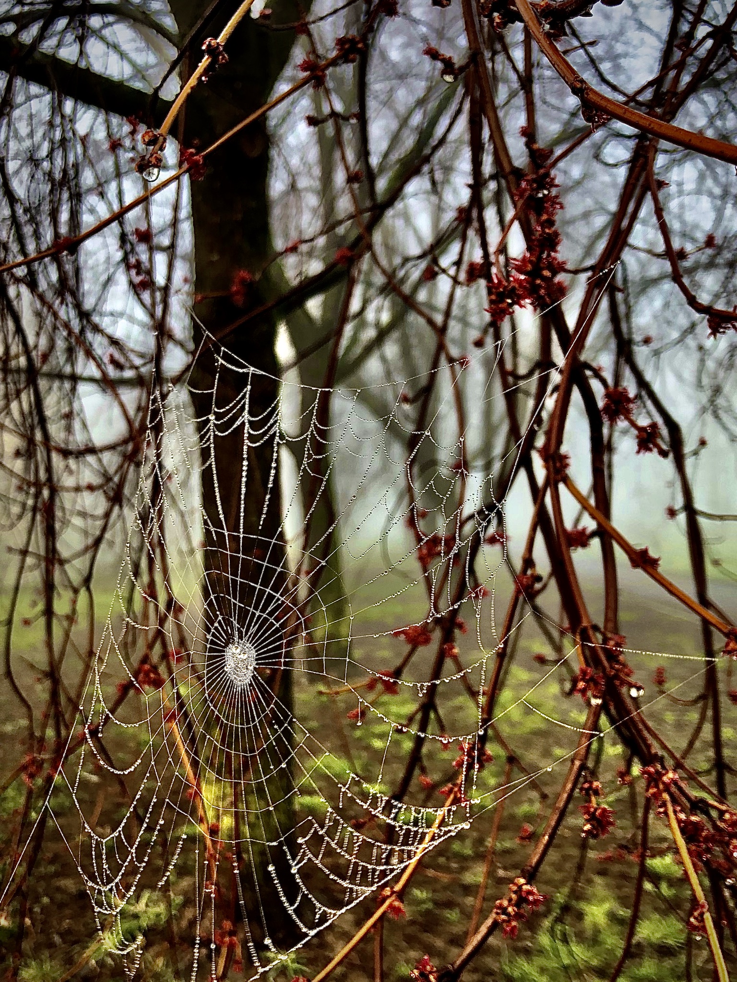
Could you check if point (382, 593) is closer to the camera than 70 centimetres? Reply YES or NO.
YES.
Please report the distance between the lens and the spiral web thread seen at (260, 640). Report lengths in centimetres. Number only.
58.0
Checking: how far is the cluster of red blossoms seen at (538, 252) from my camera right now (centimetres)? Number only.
45.8
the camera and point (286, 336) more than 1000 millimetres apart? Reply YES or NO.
NO.
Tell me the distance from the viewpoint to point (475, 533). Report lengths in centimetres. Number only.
49.9
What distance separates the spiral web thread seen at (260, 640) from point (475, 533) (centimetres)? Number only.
14.2
